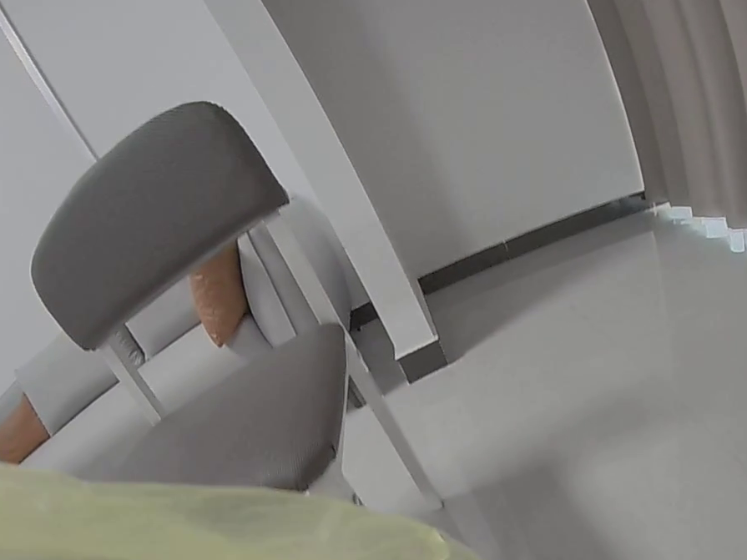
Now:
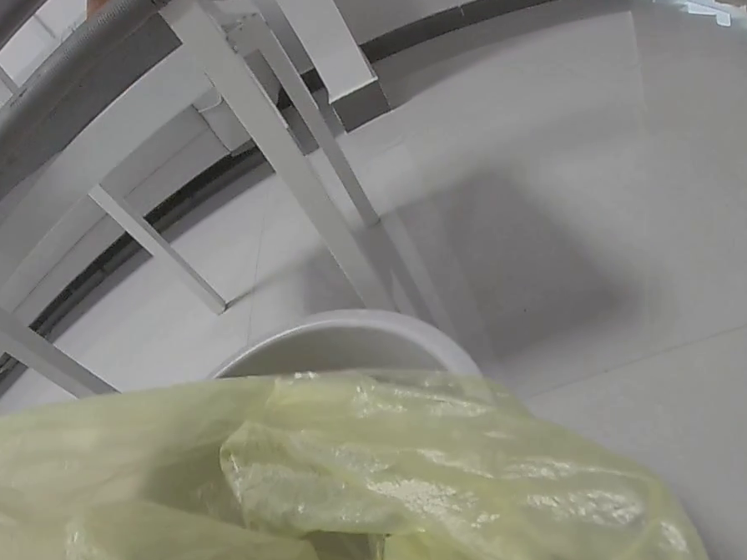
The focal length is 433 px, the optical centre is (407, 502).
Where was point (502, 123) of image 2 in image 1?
[548, 402]
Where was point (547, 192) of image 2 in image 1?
[589, 498]
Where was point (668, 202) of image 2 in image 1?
[693, 514]
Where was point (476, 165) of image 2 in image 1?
[526, 454]
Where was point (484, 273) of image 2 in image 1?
out of view
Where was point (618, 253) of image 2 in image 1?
out of view
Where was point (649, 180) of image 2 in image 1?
[677, 487]
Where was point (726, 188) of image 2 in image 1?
[744, 492]
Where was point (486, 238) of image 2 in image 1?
[537, 547]
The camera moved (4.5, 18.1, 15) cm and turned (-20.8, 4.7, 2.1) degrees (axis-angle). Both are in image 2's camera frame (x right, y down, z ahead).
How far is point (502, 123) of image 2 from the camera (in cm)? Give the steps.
Match in image 1: (548, 402)
Lens distortion: too large to triangulate
Depth ≈ 67.5 cm
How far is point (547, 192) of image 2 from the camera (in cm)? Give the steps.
Match in image 1: (589, 498)
Lens distortion: too large to triangulate
Depth ≈ 54.1 cm
